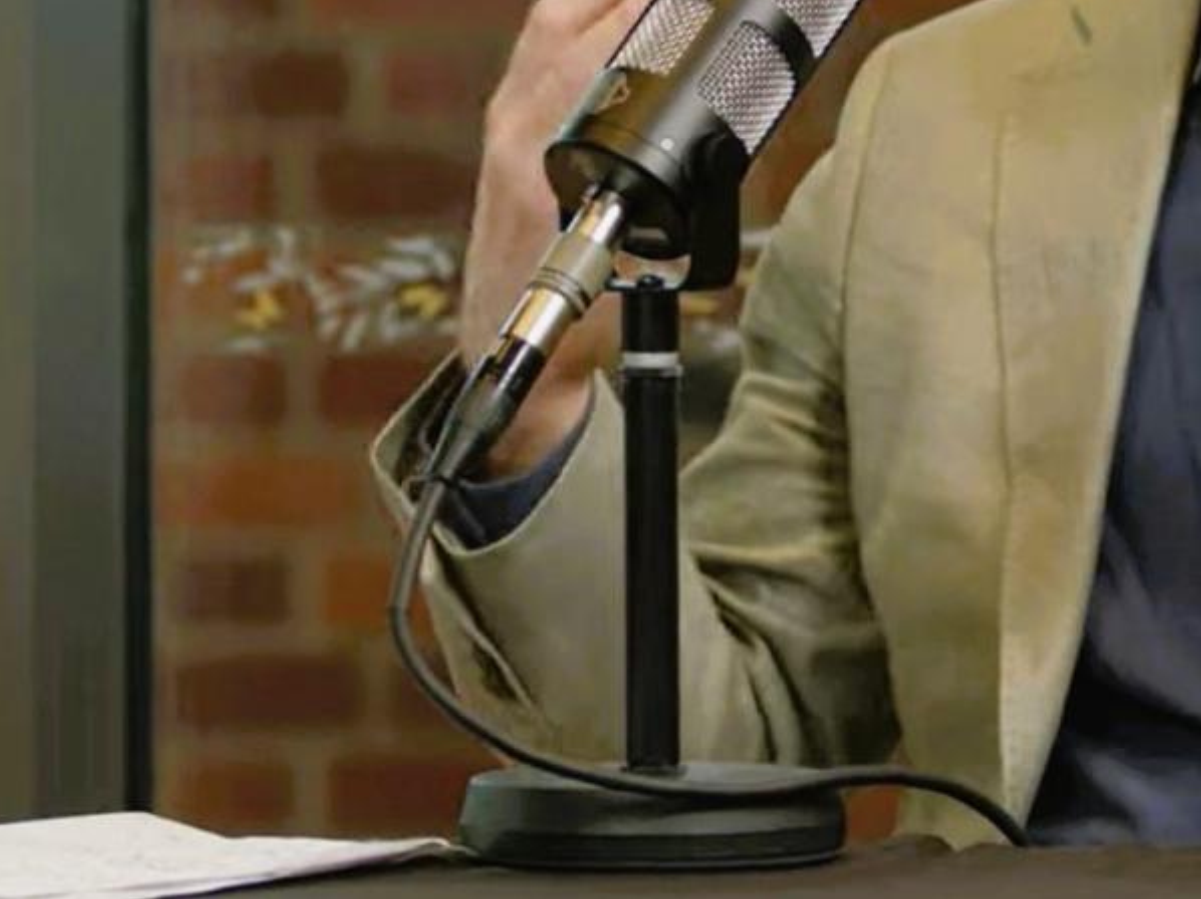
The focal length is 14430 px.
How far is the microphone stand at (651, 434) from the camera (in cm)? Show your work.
Endpoints: (667, 283), (486, 864)
Actual span ≈ 19.5 cm
Span in the image = √((667 − 486)² + (864 − 283)²) = 609 px
Distance = focal length × actual span / span in the image = 14430 × 19.5 / 609 = 462.0 cm
